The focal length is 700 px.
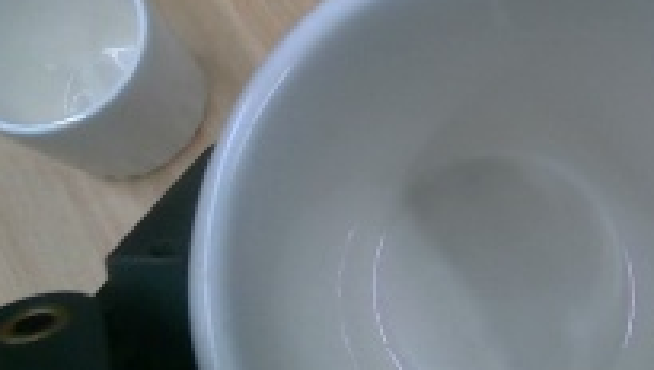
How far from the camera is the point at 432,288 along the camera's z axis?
101 millimetres

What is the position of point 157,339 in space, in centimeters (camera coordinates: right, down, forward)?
(-1.7, 1.6, 7.7)

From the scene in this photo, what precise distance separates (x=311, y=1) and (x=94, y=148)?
0.349ft

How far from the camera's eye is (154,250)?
3.07 inches

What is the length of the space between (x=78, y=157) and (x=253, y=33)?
0.086m

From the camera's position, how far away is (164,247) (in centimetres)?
7.9

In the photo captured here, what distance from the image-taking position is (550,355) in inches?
3.75

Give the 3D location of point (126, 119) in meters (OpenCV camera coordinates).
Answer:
(-0.061, -0.021, 0.230)

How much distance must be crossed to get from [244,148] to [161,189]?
214 millimetres

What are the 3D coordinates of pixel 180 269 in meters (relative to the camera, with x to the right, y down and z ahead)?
(-0.014, 0.008, 0.075)

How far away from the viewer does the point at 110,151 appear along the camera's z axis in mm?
247

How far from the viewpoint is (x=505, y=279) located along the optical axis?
10.0cm

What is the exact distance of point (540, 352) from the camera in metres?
0.096

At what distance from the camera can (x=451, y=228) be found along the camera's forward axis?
0.102 meters

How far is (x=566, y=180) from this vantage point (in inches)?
3.86

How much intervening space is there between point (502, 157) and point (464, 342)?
0.027 meters

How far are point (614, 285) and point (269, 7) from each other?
0.744ft
